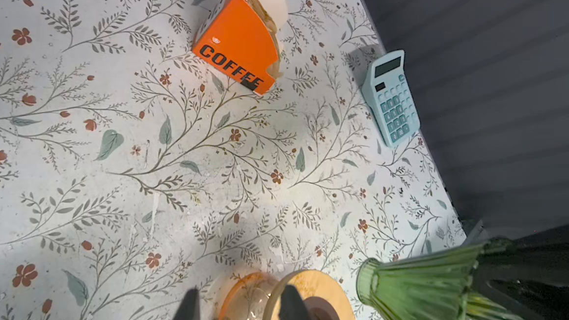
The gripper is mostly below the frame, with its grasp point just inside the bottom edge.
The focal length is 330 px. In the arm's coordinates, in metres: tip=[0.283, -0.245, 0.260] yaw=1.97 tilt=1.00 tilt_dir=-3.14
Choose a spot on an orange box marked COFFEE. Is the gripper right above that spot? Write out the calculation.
Orange box marked COFFEE: at (237, 44)
Going straight down, the gripper lands at: (90, 288)
Error right in the image ≈ 0.109 m
Error up in the image ≈ 0.234 m
Image right, in the arm's axes = (cos(yaw), sin(yaw)) = (cos(1.97), sin(1.97)) = (-0.389, 0.921)
Image up, in the arm's axes = (-sin(yaw), cos(yaw)) = (-0.921, -0.389)
Move = error right * image right + error up * image up = 0.109 * (-0.389, 0.921) + 0.234 * (-0.921, -0.389) = (-0.258, 0.009) m
Goal = tip + move = (0.283, -0.245) + (-0.258, 0.009) = (0.025, -0.236) m
Distance to move = sqrt((-0.258)^2 + 0.009^2) = 0.258 m
Lined up (within 0.02 m)? 0.258 >= 0.02, so no
